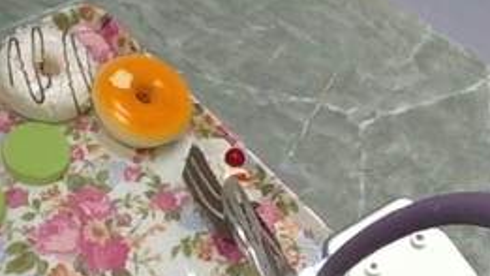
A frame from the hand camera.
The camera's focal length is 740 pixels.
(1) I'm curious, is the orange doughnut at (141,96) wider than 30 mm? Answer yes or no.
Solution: yes
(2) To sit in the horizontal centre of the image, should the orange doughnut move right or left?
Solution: right
